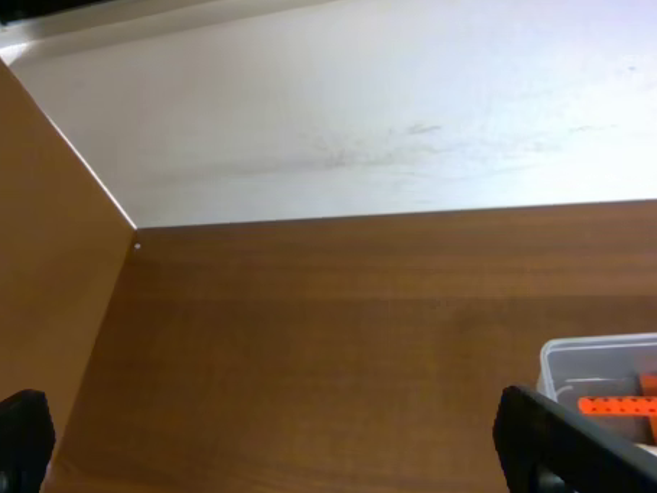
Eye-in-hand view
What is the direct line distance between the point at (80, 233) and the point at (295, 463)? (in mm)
478 millimeters
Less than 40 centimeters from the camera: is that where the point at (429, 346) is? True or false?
False
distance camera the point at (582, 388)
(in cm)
56.8 centimeters
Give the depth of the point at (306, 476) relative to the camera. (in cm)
56.8 centimeters
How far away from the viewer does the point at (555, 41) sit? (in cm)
50.7 centimeters
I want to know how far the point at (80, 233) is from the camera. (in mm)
712 millimeters
